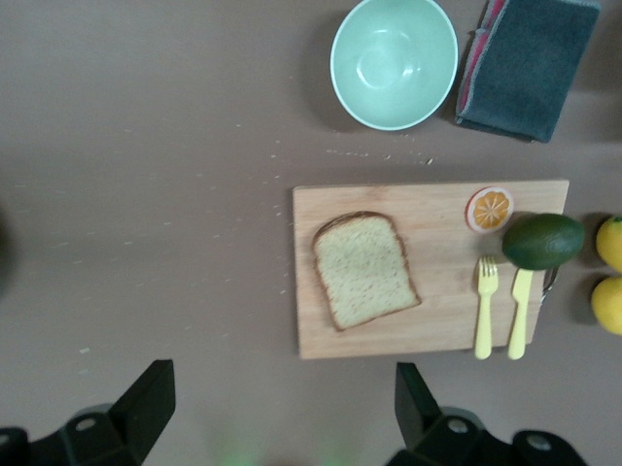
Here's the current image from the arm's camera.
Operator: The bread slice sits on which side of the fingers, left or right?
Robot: right
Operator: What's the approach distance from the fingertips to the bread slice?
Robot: 28.0 cm
